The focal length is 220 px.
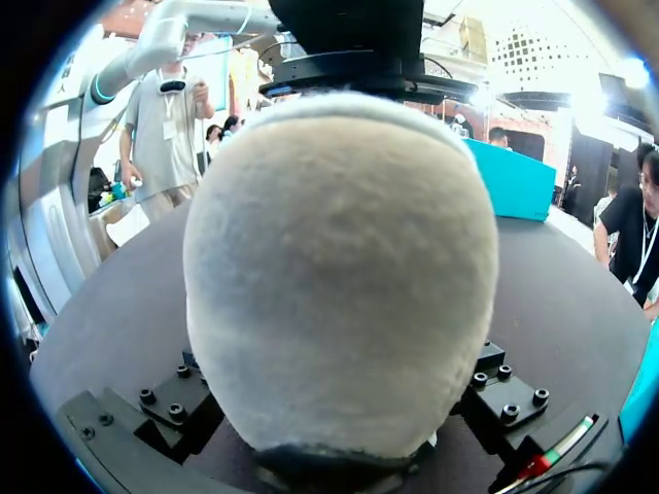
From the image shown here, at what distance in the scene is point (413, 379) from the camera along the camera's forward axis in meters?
0.039

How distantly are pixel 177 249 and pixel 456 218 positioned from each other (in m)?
0.323

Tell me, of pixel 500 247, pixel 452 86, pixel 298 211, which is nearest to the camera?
pixel 298 211

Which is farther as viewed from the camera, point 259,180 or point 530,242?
point 530,242

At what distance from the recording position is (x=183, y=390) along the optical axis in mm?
46

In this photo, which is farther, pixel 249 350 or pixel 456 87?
pixel 456 87

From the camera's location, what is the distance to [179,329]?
126mm

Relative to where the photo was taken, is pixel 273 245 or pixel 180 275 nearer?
pixel 273 245

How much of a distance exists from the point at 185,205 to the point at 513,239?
2.282 feet

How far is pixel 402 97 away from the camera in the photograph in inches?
4.18

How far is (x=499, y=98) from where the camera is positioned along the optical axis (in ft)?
11.658

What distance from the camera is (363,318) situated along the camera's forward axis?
3.8cm

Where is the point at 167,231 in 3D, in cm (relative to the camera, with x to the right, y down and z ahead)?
(-32.2, -4.0, 29.6)

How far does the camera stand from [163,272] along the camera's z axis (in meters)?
0.190

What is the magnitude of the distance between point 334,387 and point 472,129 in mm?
6223

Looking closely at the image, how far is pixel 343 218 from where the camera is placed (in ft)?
0.121

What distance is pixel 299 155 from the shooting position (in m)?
0.037

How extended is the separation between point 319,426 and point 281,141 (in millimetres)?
61

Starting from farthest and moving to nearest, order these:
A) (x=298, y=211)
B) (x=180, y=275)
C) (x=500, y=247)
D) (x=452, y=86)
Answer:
(x=500, y=247) → (x=180, y=275) → (x=452, y=86) → (x=298, y=211)

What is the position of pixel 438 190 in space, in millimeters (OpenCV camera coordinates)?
(18, -12, 38)

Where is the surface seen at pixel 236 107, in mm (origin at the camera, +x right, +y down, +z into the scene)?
(-2186, -2948, 3249)

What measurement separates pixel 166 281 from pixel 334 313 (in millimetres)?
237
